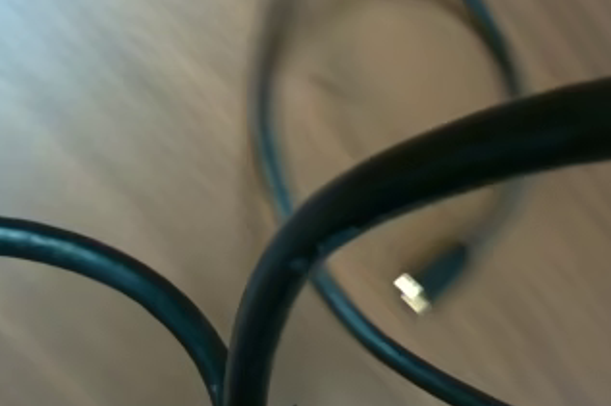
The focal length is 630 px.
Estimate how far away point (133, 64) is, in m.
0.19
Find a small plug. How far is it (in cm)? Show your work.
Pixel: (425, 283)
Edges: (402, 299), (467, 262)
Apparent size = sqrt((467 - 402)^2 + (299 - 262)^2) = 75 px
True size: about 2.7 cm
Depth = focal length * true size / apparent size = 630 * 2.7 / 75 = 22.7 cm
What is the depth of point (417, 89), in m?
0.21
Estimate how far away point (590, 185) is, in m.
0.23
